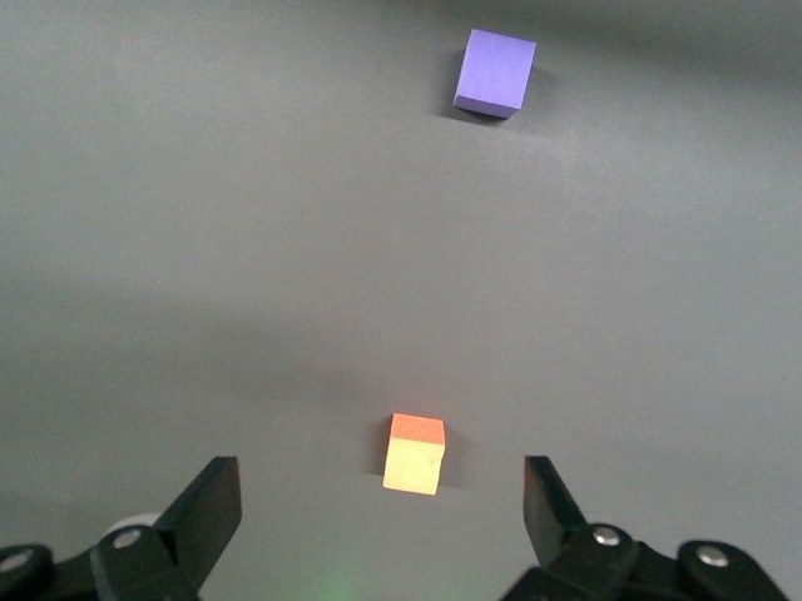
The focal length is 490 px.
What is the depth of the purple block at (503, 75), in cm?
46.0
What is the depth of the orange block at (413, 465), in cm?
53.5
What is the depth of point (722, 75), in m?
0.498
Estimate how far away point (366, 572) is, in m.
0.625
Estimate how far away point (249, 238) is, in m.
0.543
